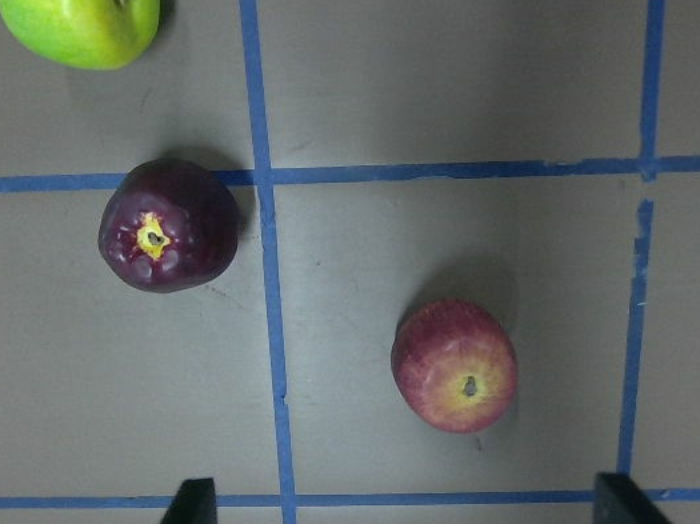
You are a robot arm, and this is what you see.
Question: I want to know how far the green apple @ x=80, y=4 is from the camera. Tell me briefly.
Answer: 30.4 centimeters.

Question: Would the gripper have to move left or right to meet the green apple @ x=80, y=4? Tell me briefly.
Answer: Left, no doubt.

Question: Vertically, in the tool's frame, how far is it from the tool tip's line to the green apple @ x=80, y=4? Tell me briefly.
Answer: Around 17.0 centimeters up, I think.

